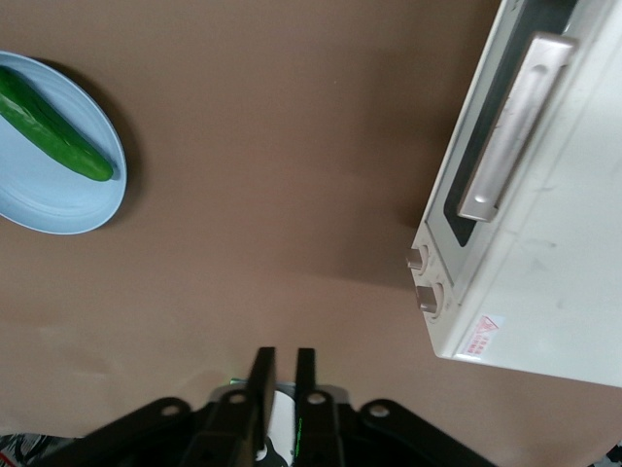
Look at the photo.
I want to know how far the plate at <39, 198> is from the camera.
Roughly 503 mm.
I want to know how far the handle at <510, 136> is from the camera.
Roughly 263 mm.
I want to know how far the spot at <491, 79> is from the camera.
Roughly 360 mm.
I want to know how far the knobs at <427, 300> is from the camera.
Roughly 378 mm.
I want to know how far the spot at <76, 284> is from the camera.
Roughly 590 mm.
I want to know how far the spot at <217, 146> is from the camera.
Roughly 468 mm.
